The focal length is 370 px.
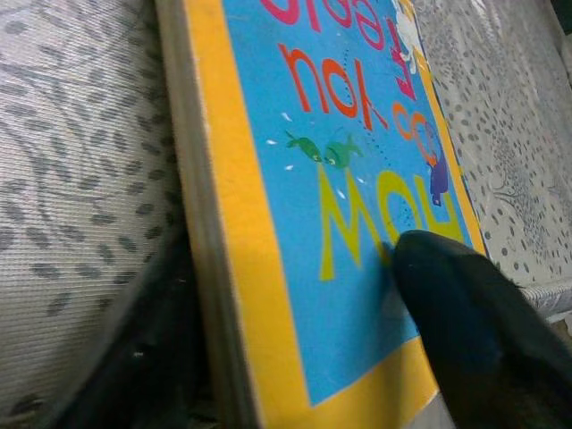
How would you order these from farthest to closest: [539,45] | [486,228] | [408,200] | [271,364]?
[539,45], [486,228], [408,200], [271,364]

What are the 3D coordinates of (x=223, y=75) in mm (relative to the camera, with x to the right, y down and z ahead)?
(-13, -29, 77)

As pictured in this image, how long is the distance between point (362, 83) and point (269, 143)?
6.2 centimetres

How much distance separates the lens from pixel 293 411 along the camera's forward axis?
0.065 metres

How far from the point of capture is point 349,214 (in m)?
0.094

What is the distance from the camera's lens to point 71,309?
68mm

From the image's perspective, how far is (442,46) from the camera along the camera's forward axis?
21.8 centimetres

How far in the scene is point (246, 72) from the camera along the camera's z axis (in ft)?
0.269

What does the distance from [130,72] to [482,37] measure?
28.3 cm

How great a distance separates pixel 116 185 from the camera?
7.7 centimetres

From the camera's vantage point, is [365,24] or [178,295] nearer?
[178,295]

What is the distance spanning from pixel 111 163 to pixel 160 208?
0.046ft

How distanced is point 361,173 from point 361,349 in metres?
0.049

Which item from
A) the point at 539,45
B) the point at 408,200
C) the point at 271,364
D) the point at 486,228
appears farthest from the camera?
the point at 539,45

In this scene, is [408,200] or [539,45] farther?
[539,45]

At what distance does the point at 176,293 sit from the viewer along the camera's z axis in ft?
0.218

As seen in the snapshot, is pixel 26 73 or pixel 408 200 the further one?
pixel 408 200

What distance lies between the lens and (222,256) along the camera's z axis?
66 mm

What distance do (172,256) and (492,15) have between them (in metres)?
0.365

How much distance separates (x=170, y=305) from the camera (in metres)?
0.065

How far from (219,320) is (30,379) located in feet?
0.108

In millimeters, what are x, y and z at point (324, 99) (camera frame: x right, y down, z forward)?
(11, -32, 104)

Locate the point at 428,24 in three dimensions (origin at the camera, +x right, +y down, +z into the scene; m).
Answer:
(0.084, -0.110, 0.214)
